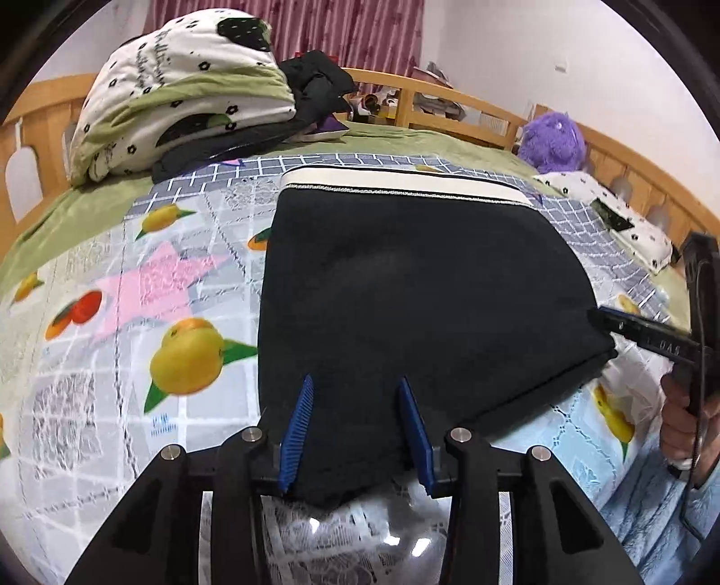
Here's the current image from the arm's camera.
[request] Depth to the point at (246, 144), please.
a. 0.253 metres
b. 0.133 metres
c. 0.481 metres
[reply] c.
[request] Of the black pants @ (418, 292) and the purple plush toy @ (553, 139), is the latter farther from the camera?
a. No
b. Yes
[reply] b.
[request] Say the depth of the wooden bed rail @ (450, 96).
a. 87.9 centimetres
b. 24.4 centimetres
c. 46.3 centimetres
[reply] a.
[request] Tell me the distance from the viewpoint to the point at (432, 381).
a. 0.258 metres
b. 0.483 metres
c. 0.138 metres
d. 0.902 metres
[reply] c.
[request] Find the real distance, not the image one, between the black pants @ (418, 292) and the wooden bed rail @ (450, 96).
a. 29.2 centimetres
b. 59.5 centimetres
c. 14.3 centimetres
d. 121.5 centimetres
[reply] d.
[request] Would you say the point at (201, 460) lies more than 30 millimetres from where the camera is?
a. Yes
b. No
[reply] a.
